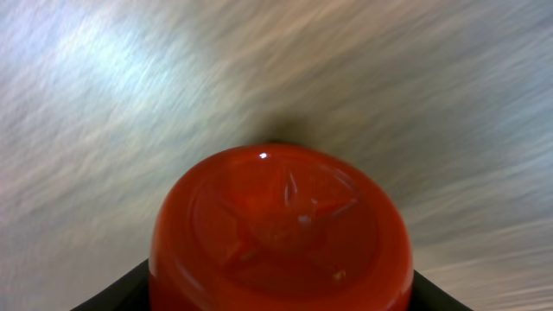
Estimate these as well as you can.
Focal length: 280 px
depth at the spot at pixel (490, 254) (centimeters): 10
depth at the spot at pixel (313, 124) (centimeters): 9
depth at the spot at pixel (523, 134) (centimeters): 8
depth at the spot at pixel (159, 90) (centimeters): 9
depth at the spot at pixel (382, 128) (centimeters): 9
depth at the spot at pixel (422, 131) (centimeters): 9
